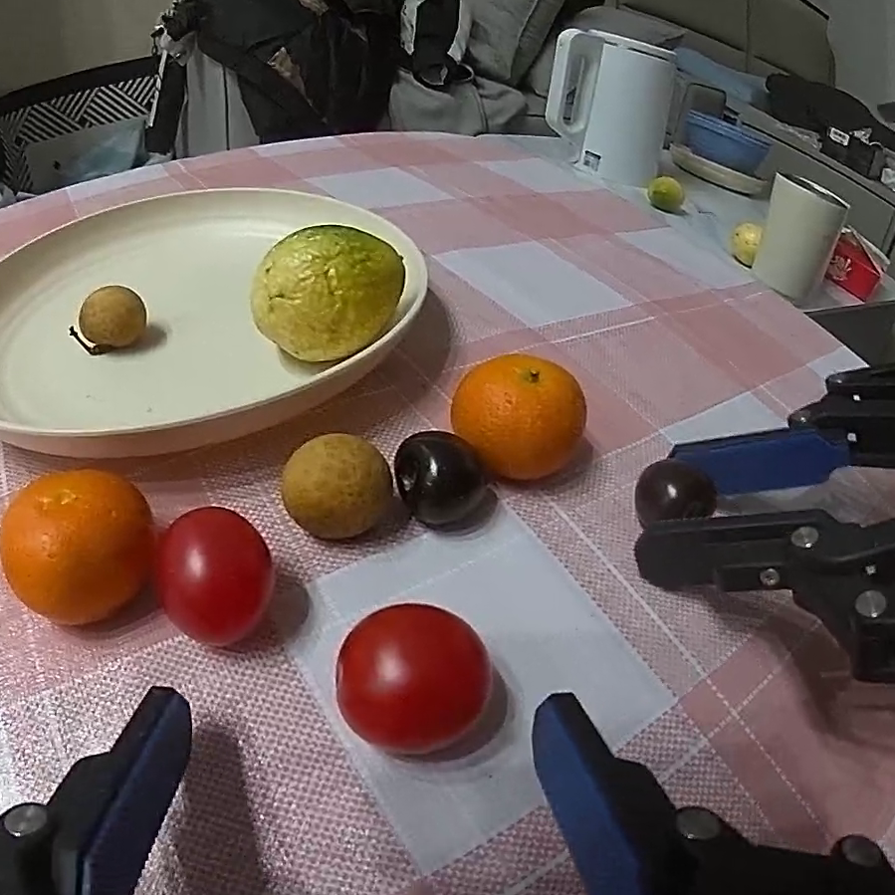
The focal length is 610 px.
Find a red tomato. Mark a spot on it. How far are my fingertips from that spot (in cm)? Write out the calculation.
Where the fingertips would meet: at (358, 696), depth: about 13.1 cm
Red tomato: at (413, 678), depth: about 11.0 cm
Ahead = object depth - fingertip depth = 11.0 - 13.1 = -2.1 cm
Right of the fingertips: about 1.0 cm
Down from the fingertips: about -0.9 cm
Straight-line distance = sqrt(ahead^2 + right^2 + down^2) = sqrt((-2.1)^2 + 1.0^2 + (-0.9)^2) = 2.5 cm
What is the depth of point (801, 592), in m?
0.114
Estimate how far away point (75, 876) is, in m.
0.064
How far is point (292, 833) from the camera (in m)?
0.113
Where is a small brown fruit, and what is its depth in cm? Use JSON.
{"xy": [111, 316], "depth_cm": 19.9}
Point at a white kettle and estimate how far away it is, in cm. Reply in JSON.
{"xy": [613, 101], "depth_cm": 68.4}
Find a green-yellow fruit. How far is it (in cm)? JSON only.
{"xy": [327, 294], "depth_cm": 17.6}
